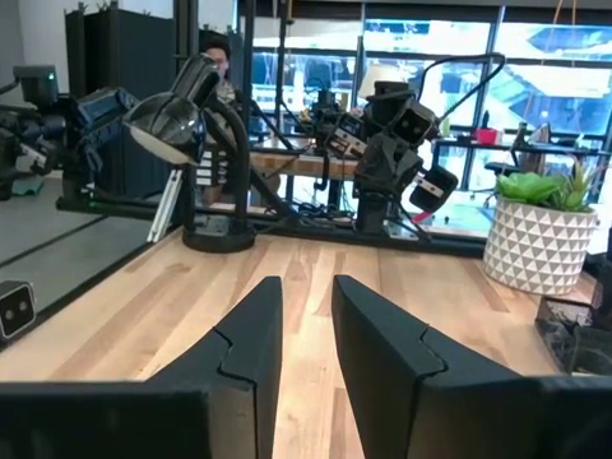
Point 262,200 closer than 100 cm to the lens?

yes

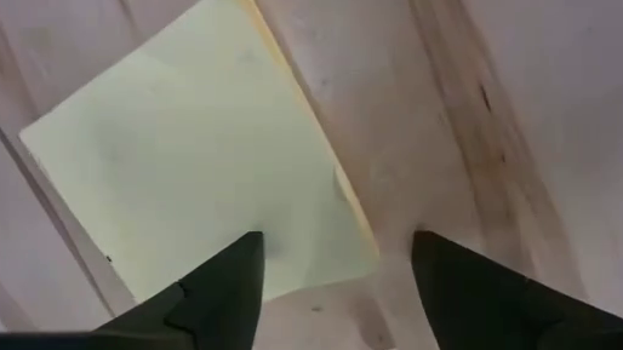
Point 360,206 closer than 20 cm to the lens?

yes

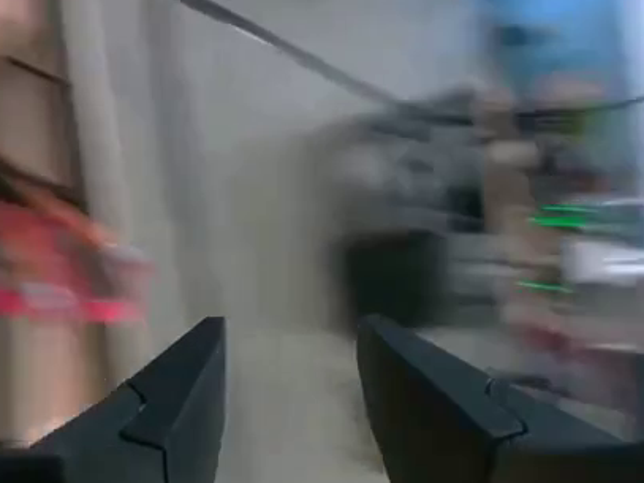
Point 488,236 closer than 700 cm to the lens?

yes

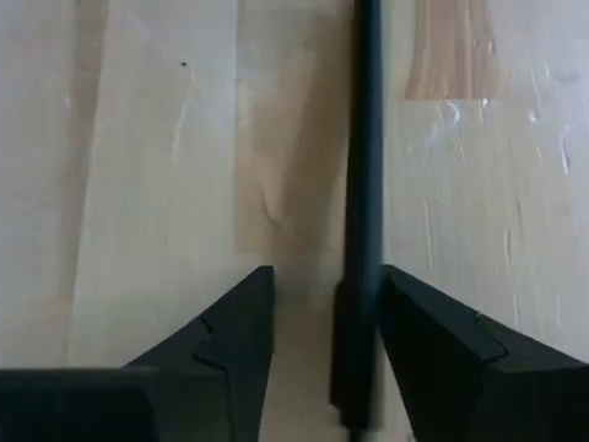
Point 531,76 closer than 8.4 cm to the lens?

no

